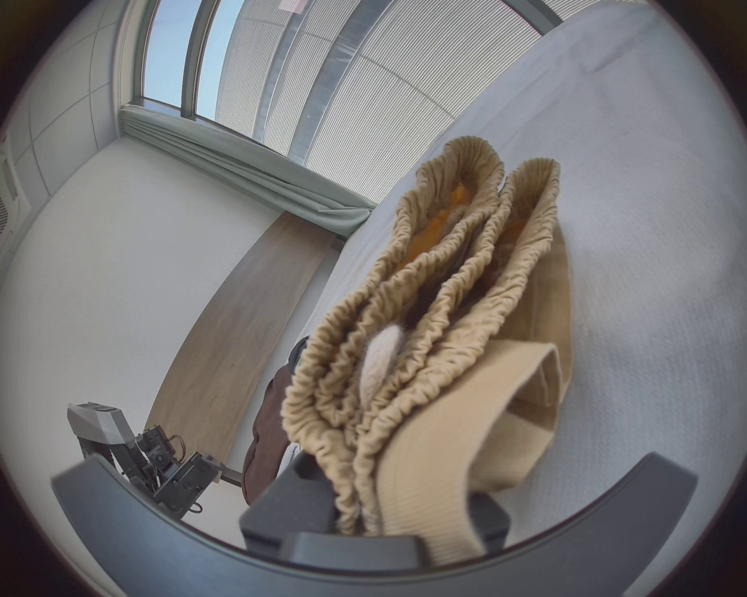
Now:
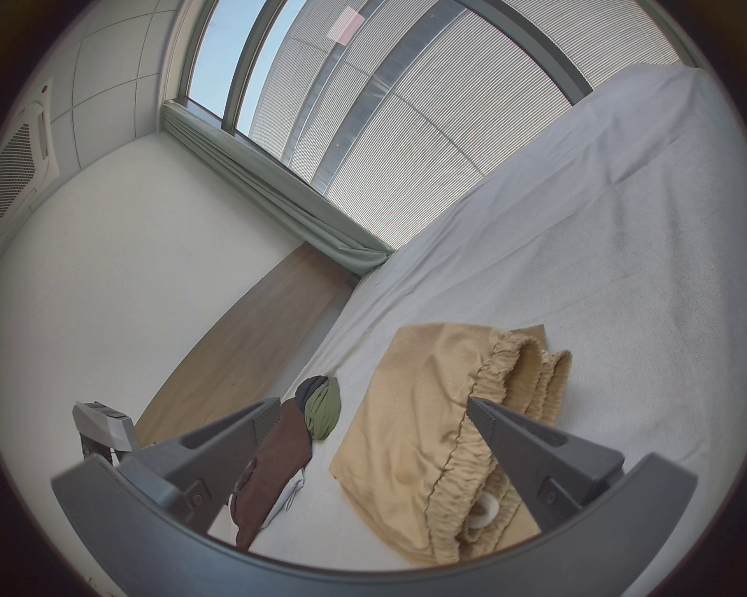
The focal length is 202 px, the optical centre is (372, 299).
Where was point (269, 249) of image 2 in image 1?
[248, 226]
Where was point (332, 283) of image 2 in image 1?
[318, 248]
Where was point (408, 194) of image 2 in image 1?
[383, 145]
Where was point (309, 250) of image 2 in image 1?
[290, 218]
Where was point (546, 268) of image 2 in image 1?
[529, 153]
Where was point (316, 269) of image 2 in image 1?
[300, 237]
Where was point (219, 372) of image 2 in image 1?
[216, 356]
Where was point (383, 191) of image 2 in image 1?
[357, 145]
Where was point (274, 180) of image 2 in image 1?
[243, 154]
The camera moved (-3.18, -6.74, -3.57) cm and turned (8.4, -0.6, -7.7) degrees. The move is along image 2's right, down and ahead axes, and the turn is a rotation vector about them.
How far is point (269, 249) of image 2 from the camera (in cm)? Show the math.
Same point in image 1: (248, 226)
Lens distortion: too large to triangulate
Estimated depth ≈ 119.5 cm
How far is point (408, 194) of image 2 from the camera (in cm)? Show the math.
Same point in image 1: (383, 145)
Lens distortion: too large to triangulate
Estimated depth ≈ 101.4 cm
